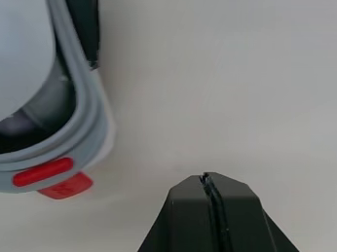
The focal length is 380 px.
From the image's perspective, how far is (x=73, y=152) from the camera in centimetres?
11.8

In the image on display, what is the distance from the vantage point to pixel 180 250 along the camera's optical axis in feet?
0.202

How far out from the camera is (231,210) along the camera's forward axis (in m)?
0.069

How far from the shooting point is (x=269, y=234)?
65 millimetres

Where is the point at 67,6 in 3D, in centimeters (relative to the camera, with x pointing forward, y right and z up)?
(12.8, -3.3, 3.9)

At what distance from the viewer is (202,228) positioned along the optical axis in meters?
0.066

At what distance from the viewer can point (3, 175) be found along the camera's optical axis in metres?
0.116

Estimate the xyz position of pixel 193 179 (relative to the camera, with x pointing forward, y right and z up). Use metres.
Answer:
(0.094, 0.006, -0.013)

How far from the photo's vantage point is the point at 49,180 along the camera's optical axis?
0.118 m

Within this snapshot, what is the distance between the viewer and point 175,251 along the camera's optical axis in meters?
0.062

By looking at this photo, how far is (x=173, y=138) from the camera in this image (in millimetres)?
181
